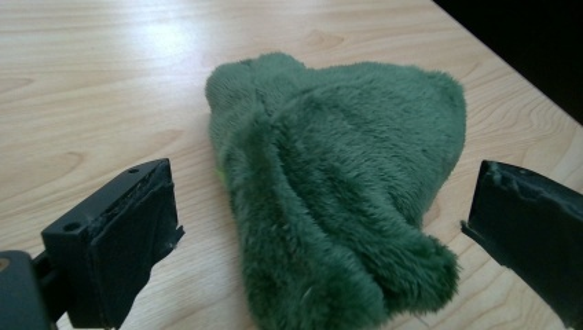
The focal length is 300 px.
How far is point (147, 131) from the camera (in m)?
0.170
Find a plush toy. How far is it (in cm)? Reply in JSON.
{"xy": [344, 171], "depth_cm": 9.2}
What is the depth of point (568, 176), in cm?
23.0
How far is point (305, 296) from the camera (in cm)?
8.3
